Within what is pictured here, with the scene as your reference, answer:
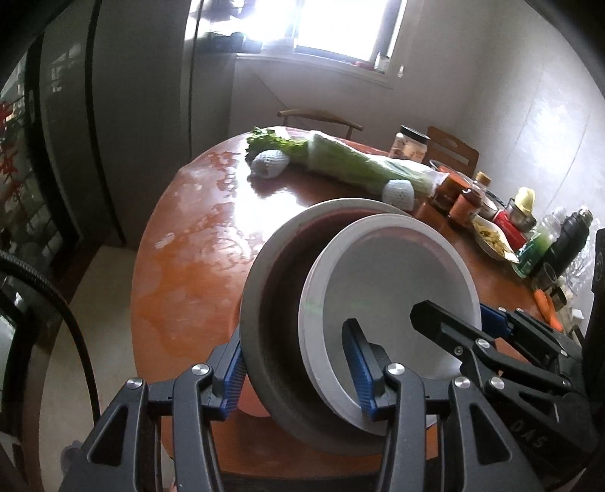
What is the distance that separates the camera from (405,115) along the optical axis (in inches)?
43.61

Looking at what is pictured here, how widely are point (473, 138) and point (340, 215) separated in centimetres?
162.6

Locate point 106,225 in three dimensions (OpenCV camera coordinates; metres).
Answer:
(-1.095, -0.221, 0.955)

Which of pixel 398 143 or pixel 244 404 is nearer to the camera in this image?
pixel 244 404

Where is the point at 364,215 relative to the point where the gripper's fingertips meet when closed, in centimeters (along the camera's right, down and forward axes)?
(3.9, -6.4, 0.3)

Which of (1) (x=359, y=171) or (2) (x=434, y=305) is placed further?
(1) (x=359, y=171)

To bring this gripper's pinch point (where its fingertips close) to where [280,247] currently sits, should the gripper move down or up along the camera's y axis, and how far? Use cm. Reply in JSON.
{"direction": "up", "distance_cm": 4.3}

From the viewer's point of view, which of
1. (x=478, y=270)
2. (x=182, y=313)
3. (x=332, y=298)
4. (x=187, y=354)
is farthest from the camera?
(x=478, y=270)

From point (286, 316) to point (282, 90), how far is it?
1380 mm

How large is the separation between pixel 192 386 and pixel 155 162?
95.9 cm

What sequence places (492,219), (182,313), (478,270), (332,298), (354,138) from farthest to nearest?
(354,138), (492,219), (478,270), (182,313), (332,298)

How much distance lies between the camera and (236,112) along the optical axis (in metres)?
1.12

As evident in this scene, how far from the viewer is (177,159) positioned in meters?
0.73

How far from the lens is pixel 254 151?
42.3 centimetres

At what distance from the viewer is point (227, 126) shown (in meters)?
1.15

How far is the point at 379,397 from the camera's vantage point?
67mm

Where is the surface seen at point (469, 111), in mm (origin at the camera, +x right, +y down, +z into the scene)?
(1124, -1023, 979)

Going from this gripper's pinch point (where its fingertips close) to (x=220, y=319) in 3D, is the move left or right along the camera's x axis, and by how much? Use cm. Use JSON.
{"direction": "left", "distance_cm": 7.9}

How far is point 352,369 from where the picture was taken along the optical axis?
0.09 metres

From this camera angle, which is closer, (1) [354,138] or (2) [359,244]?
(2) [359,244]

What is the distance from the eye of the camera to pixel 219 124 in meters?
1.01

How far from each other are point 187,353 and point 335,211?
0.18 metres

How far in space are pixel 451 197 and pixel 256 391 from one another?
1.842 feet

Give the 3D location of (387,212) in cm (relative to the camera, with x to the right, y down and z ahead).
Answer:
(5.5, -3.3, 13.8)

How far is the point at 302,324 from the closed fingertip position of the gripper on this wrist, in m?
0.05

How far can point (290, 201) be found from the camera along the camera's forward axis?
0.37 meters

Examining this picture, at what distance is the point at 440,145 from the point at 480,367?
1433mm
